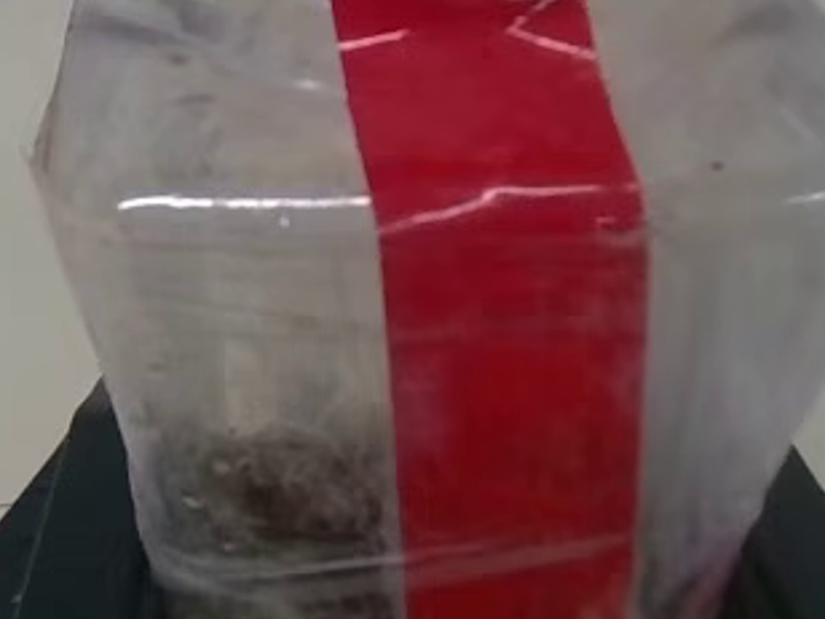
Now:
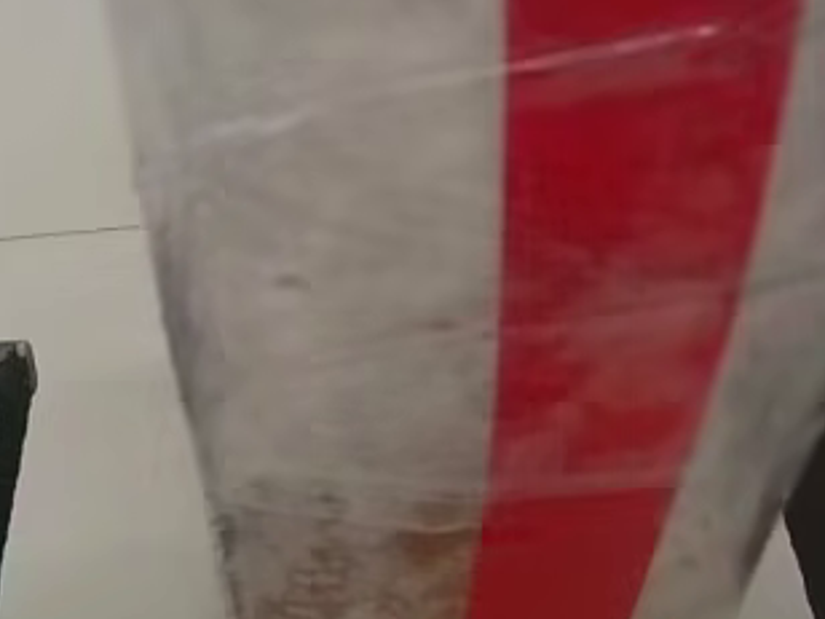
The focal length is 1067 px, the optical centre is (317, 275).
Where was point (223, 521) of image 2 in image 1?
moved
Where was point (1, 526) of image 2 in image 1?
on the gripper
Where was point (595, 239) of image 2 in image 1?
moved
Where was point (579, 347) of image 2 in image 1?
moved
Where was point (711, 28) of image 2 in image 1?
moved
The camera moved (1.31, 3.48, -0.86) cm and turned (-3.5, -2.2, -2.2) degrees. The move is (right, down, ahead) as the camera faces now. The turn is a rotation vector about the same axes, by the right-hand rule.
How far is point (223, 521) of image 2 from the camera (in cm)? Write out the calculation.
Match in image 1: it moved, so can't triangulate
Depth ~ 7.3 cm
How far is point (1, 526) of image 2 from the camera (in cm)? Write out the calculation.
Match in image 1: it moves with the camera, so can't triangulate
Depth ~ 9.1 cm
